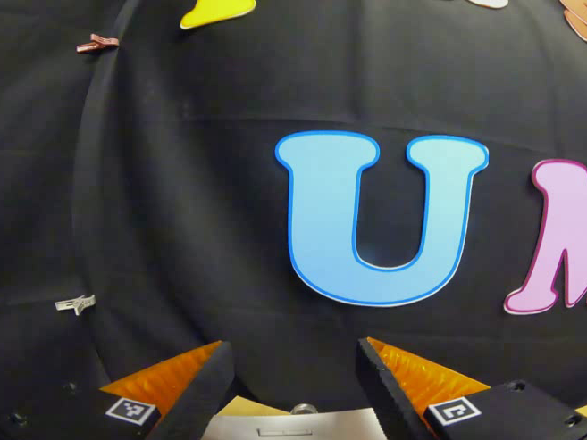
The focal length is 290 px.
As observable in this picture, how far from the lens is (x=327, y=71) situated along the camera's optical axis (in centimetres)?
41.4

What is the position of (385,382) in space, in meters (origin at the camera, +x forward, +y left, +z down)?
(0.100, -0.039, 0.080)

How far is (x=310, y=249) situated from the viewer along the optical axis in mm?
459

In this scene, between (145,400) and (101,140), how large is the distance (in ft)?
2.087

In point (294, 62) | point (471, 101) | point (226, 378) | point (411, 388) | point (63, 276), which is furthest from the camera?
point (63, 276)

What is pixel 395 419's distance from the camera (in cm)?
7.8

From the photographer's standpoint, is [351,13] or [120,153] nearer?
[351,13]

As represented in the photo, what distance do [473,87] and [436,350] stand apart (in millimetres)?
500

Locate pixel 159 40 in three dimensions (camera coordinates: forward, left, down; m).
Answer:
(0.465, 0.300, -0.453)

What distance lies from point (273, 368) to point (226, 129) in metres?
0.516

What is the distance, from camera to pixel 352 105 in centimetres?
41.6

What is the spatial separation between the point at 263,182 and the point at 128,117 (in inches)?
13.88

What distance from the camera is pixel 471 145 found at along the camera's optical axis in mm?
364

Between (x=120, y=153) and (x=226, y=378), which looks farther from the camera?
(x=120, y=153)

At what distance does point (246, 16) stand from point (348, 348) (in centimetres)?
73.9

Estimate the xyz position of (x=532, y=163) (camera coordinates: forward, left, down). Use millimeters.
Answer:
(330, -383, -99)

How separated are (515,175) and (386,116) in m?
0.238

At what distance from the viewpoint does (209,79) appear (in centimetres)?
47.2

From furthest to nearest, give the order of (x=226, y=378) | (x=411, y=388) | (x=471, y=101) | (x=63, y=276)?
(x=63, y=276), (x=471, y=101), (x=226, y=378), (x=411, y=388)

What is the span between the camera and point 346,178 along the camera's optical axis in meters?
0.436

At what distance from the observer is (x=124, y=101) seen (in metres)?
0.498

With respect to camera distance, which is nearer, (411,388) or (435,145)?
(411,388)

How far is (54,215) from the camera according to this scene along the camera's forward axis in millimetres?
464
